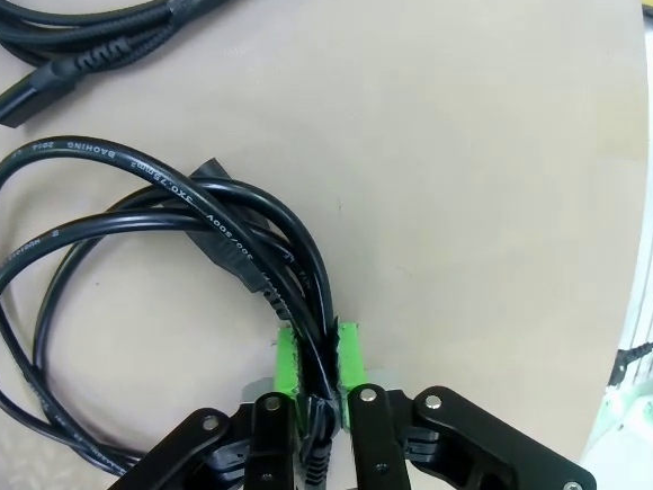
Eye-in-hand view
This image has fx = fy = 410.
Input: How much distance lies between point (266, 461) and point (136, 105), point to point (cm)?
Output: ~12.2 cm
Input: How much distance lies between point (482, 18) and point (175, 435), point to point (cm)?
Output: ~17.8 cm
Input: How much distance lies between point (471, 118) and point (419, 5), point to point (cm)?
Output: ~4.8 cm
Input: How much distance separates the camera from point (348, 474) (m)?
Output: ~0.177 m
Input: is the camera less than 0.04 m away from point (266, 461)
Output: no
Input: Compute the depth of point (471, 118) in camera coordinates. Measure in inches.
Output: ~5.7 in
